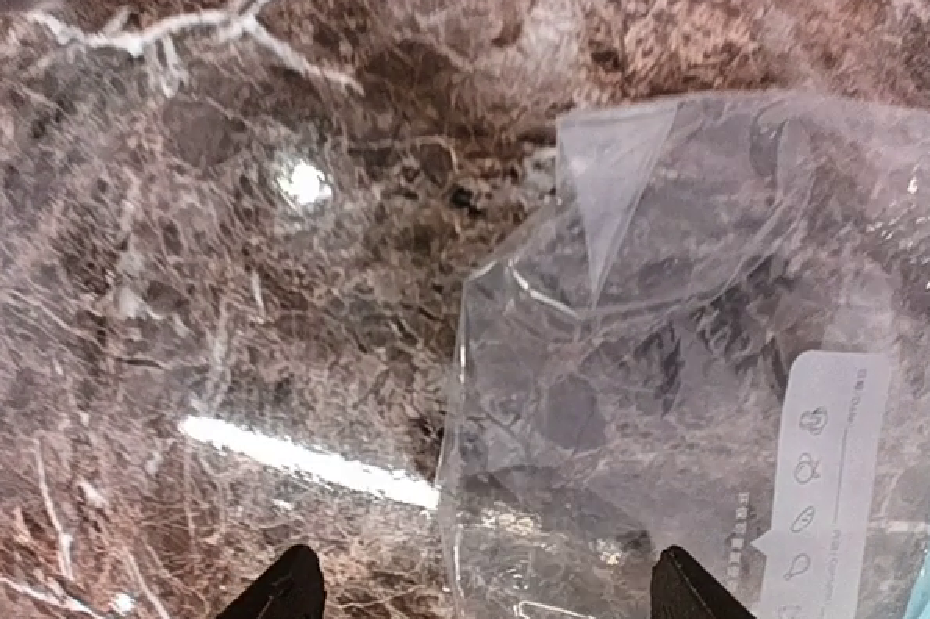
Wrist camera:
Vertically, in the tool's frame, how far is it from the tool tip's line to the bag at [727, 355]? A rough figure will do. 3 centimetres up
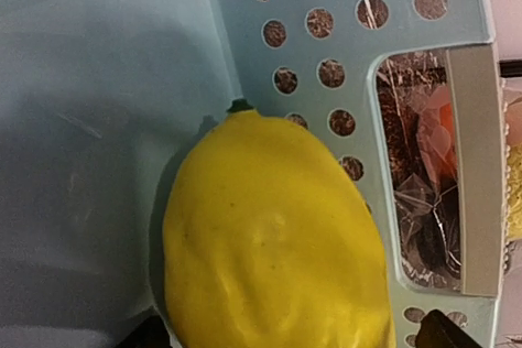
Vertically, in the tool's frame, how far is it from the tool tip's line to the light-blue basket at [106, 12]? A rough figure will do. 8 centimetres up
